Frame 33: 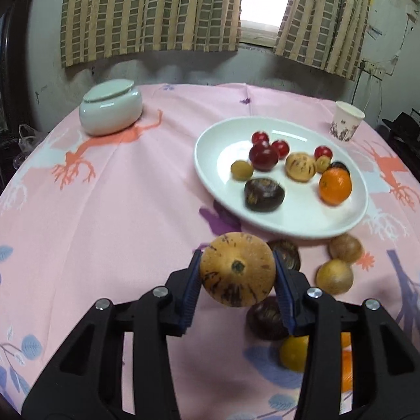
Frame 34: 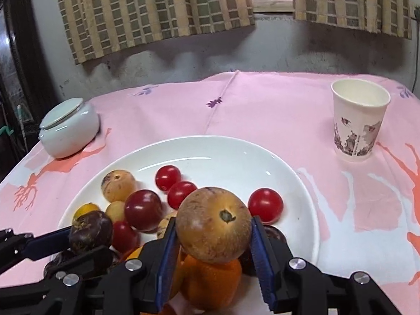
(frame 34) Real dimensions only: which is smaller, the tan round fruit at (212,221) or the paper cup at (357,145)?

the tan round fruit

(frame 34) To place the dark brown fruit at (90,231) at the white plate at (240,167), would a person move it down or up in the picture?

up

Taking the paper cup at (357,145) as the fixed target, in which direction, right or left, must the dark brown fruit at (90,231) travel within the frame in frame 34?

right

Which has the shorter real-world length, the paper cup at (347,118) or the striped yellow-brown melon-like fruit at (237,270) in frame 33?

the striped yellow-brown melon-like fruit

